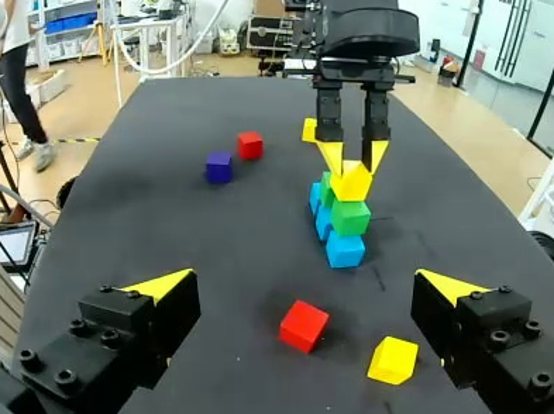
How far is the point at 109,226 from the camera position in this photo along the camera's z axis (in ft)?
1.047

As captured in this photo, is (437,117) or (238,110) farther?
(437,117)

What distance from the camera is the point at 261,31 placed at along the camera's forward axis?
3.195 meters

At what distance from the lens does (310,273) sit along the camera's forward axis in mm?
300

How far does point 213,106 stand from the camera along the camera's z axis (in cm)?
57.6

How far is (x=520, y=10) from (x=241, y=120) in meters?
4.085

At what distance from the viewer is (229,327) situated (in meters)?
0.249

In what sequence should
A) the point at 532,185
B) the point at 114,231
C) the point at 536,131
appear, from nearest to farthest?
the point at 114,231 → the point at 532,185 → the point at 536,131

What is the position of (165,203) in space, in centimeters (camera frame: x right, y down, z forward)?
(-14.1, -0.2, 35.9)

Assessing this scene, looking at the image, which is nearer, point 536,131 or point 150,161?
point 150,161

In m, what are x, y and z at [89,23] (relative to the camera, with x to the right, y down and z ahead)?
(-2.791, -2.432, 3.002)

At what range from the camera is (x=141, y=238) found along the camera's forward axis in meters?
0.313

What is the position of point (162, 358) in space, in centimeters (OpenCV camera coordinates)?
(-3.5, 4.6, 7.7)

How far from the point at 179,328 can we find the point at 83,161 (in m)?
1.963

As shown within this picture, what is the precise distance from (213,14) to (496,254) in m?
4.369

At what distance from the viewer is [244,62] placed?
10.829 feet

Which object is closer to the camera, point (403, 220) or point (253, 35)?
point (403, 220)

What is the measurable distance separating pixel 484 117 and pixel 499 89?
2.242 feet

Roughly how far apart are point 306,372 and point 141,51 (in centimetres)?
302.5

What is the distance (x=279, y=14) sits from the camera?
3128 mm

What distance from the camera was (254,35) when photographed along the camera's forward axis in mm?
3255

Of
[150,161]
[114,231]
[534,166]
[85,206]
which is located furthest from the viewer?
[534,166]

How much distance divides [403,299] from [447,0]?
523.5 cm
